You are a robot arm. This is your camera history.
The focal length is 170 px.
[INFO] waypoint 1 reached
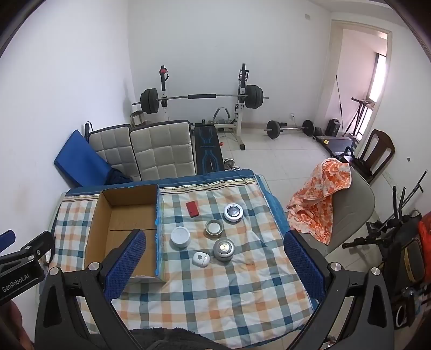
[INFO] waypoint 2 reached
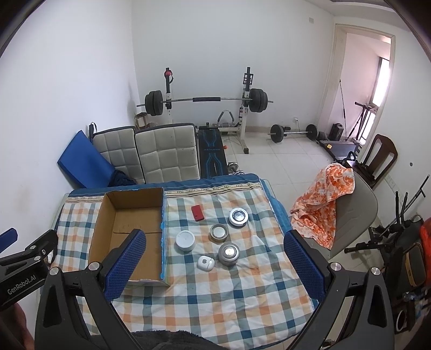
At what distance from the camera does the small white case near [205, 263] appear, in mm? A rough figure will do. The estimated depth of the small white case near [205, 263] from the camera is 511 mm.
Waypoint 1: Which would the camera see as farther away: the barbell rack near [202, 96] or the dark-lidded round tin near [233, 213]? Of the barbell rack near [202, 96] and the dark-lidded round tin near [233, 213], the one farther from the camera is the barbell rack.
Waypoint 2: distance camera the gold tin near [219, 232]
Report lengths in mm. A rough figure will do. The z-distance from the camera to the gold tin near [219, 232] is 590 mm.
